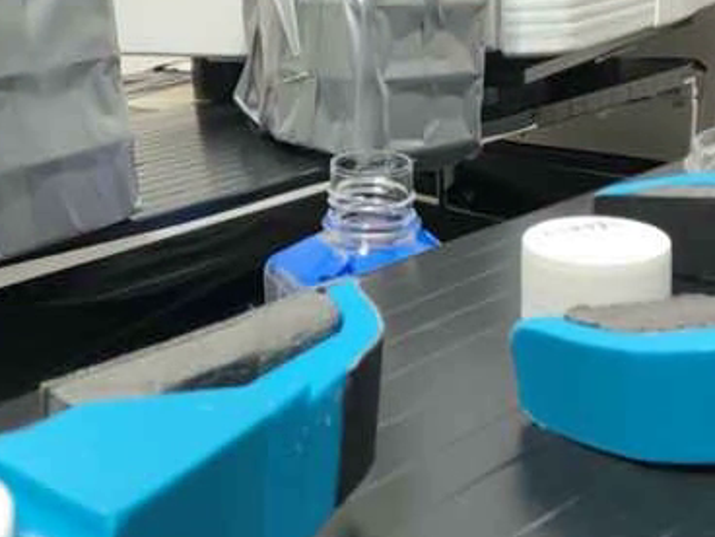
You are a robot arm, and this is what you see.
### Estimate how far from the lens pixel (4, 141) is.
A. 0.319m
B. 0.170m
A

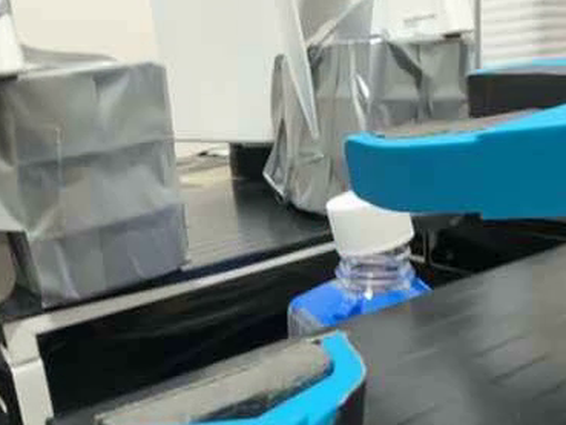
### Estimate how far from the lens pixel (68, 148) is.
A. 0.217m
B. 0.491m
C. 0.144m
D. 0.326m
D

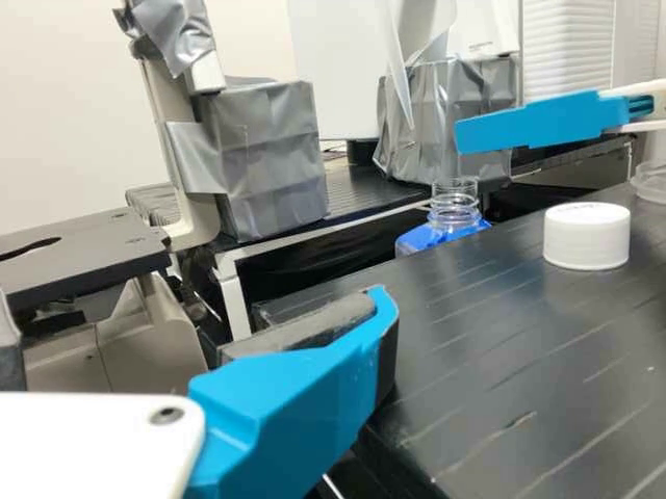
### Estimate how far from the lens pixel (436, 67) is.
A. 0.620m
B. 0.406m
B

